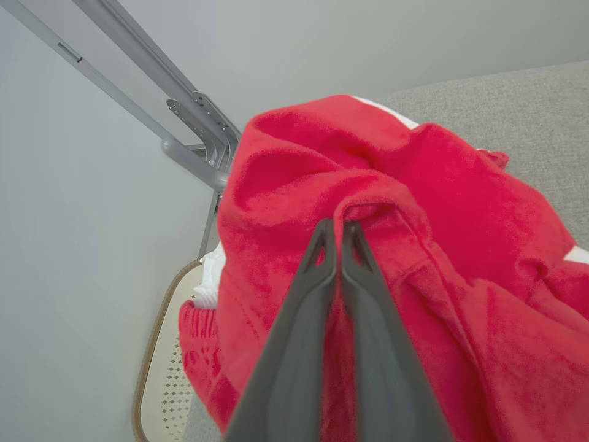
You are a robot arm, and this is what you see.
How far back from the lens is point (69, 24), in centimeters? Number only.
46.9

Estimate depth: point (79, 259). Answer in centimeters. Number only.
44.3

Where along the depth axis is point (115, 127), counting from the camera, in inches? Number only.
20.4

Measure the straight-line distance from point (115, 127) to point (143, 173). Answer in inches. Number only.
3.4

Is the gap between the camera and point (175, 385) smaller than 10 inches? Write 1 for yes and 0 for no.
0

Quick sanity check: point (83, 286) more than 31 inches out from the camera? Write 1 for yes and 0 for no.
0

